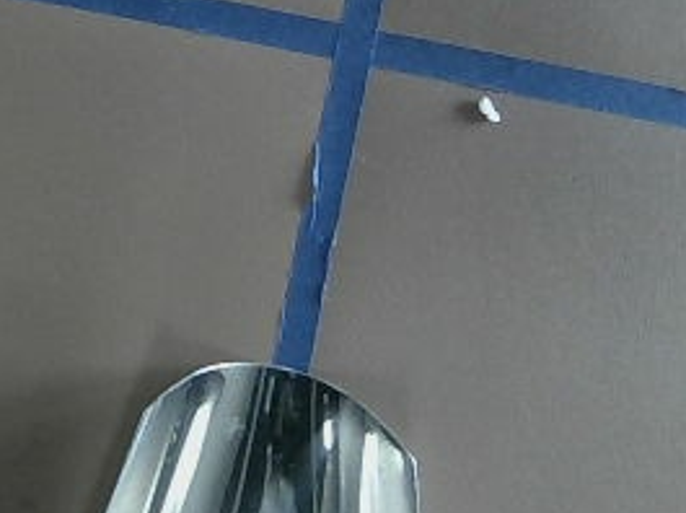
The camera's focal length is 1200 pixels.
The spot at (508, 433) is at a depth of 33.5 centimetres.
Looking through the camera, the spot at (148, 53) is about 31.7 centimetres away.
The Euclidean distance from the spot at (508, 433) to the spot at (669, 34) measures 11.5 centimetres.
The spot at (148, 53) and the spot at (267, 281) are 6.9 centimetres apart.
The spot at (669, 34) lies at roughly 33.5 centimetres from the camera.
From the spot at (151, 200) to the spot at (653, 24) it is 14.3 centimetres.
